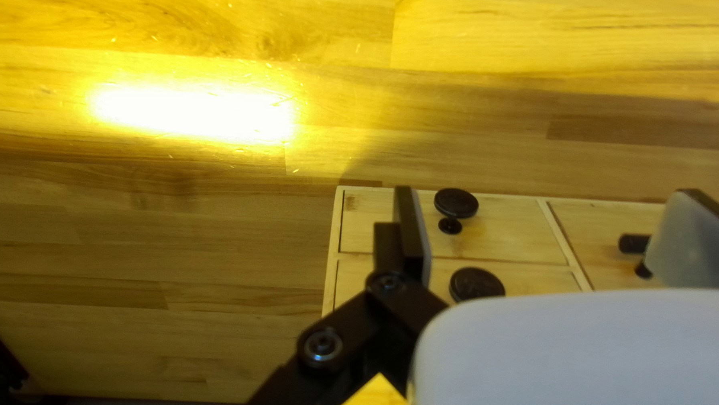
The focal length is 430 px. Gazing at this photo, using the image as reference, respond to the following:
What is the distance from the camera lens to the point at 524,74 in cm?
30.9

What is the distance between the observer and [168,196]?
14.37 inches

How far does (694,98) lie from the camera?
324mm

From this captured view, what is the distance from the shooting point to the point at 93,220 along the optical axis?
37.8cm

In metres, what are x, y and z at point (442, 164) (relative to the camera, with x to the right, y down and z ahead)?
(0.068, -0.031, 0.353)

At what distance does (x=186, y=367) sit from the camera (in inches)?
20.65

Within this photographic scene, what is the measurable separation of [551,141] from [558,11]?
100mm

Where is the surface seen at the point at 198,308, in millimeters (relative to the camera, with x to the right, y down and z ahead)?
(-173, 114, 456)

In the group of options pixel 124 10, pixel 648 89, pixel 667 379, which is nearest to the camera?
pixel 667 379

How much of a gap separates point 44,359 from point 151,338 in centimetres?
14.4

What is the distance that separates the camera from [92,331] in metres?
0.475

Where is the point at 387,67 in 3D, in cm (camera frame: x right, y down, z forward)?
(2.0, -9.6, 30.3)

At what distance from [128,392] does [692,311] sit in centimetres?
64.6

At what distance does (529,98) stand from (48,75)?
348 mm

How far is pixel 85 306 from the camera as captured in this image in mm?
450

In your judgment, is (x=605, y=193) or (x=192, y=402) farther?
(x=192, y=402)

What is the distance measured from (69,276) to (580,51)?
19.45 inches

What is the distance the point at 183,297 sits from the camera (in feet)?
1.457

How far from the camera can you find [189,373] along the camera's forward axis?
53.2 centimetres

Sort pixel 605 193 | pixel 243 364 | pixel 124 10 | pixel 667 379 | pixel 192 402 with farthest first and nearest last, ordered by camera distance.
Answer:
pixel 192 402 > pixel 243 364 > pixel 605 193 > pixel 124 10 > pixel 667 379

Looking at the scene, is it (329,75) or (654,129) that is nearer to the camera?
(329,75)

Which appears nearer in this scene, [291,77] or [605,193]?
[291,77]

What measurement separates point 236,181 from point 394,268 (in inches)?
10.83
